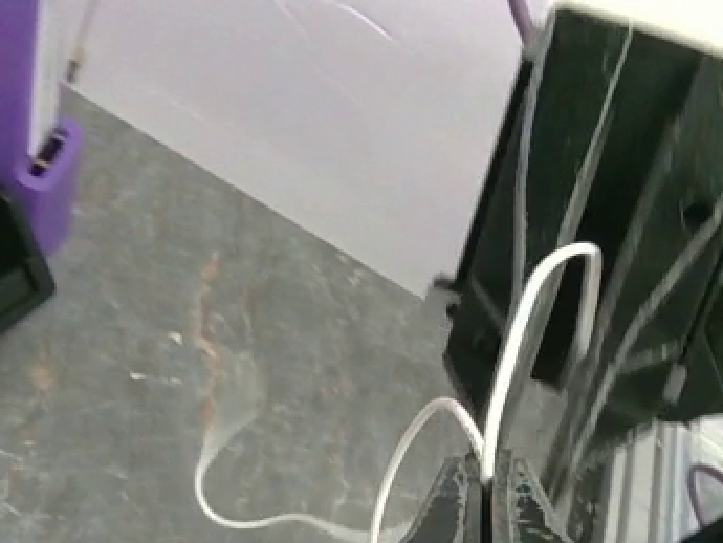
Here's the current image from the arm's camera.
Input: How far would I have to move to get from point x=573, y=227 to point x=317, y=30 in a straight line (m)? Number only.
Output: 0.574
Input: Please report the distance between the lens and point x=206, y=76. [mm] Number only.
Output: 807
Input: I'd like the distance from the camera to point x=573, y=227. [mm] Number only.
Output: 216
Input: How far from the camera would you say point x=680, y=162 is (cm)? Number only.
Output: 21.5
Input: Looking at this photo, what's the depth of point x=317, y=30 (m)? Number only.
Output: 0.755
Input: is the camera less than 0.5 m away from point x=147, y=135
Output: No
